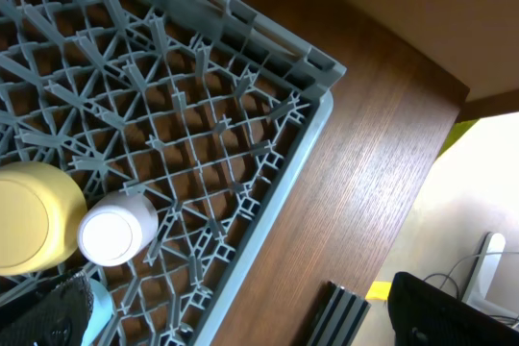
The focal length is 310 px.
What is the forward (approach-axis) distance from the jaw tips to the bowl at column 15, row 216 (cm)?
16.9 cm
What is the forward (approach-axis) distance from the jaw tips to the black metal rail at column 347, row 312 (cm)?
23.2 cm
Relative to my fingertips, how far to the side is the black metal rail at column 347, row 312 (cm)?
14.6 cm right
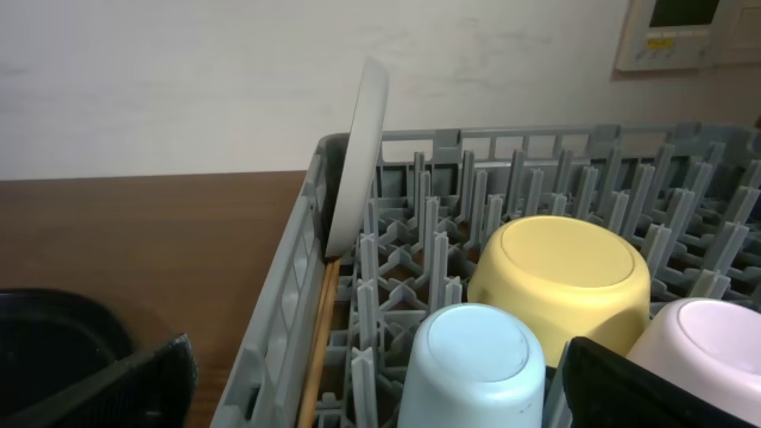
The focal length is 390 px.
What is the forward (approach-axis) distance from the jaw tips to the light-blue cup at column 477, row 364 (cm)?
4.8 cm
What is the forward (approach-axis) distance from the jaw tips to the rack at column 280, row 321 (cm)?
10.6 cm
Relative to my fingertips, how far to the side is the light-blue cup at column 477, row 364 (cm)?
4.1 cm right
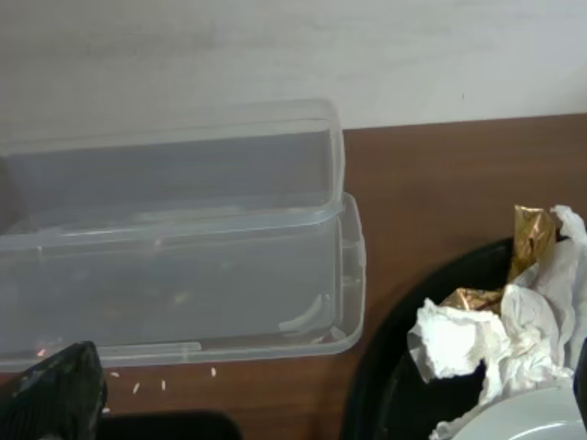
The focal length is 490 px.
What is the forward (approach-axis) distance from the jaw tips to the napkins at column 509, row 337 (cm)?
13.7 cm
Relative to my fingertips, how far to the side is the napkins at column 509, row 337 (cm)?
9.3 cm right
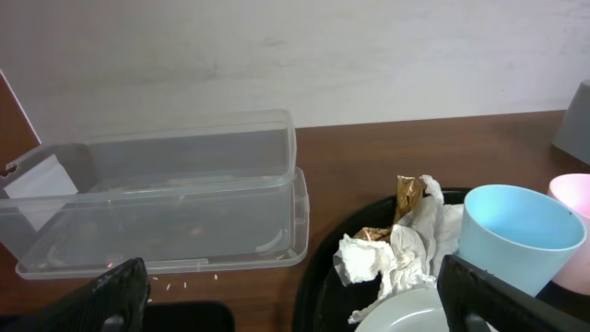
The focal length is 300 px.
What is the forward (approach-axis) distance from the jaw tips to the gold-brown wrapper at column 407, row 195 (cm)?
19.8 cm
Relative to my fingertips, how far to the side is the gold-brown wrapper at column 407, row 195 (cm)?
11.8 cm right
